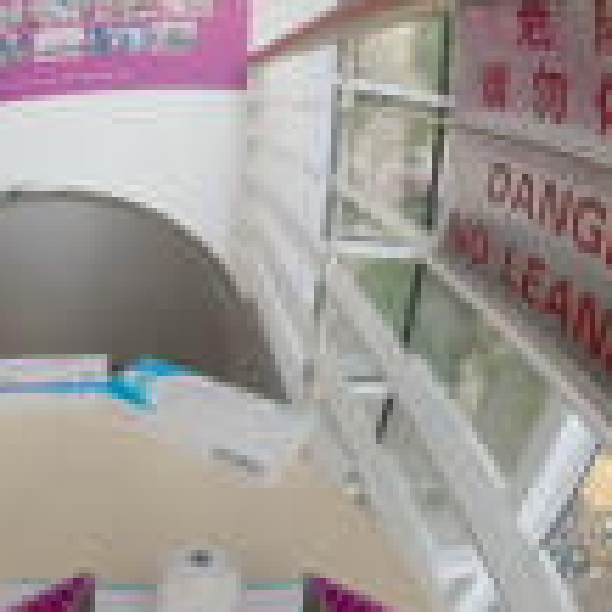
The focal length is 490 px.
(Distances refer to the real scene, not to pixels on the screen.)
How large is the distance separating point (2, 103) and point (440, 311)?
7.566 ft

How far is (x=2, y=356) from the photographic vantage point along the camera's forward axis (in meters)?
0.847

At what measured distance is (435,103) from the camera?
2.227 m

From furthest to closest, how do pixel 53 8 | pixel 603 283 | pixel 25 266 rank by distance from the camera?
1. pixel 53 8
2. pixel 25 266
3. pixel 603 283

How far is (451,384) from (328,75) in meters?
1.661

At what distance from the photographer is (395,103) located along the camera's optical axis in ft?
7.223

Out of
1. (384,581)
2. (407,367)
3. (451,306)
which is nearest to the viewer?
(384,581)

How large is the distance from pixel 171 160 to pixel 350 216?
0.892 meters

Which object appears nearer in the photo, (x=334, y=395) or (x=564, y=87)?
(x=564, y=87)

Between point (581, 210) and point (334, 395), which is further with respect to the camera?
point (334, 395)

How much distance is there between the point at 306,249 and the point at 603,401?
0.866 m

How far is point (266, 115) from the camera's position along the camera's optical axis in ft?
6.575

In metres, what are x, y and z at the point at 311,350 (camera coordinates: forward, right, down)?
(1.050, 0.013, 0.094)

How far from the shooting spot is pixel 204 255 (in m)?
0.971

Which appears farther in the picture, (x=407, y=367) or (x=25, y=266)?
(x=25, y=266)

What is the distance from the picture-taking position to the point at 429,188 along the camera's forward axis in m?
2.436

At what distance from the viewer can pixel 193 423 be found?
34.2cm

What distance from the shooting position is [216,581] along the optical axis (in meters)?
0.165

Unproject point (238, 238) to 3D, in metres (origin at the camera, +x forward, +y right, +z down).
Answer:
(2.184, -0.291, -0.307)

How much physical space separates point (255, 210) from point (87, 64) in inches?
37.75

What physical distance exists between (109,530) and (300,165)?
1066 mm

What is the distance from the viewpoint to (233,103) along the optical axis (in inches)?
77.10

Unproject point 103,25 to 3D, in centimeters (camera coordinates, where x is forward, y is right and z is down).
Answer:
(168.1, -74.4, -122.2)
